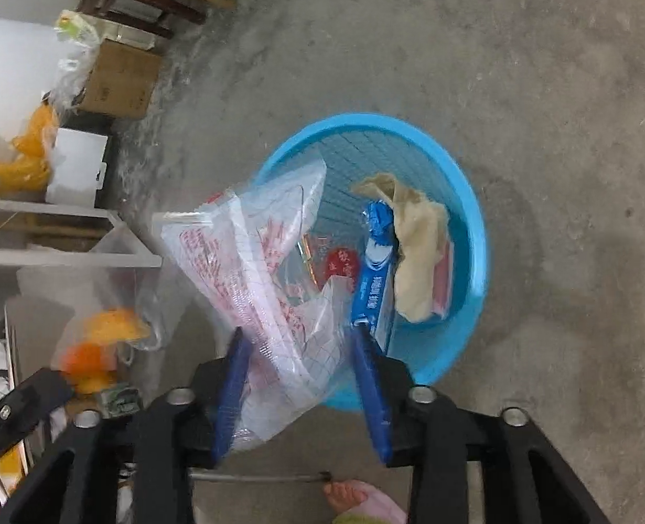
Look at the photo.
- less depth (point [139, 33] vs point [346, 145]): point [346, 145]
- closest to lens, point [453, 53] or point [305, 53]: point [453, 53]
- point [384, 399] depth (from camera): 3.1 inches
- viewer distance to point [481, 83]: 13.9 inches
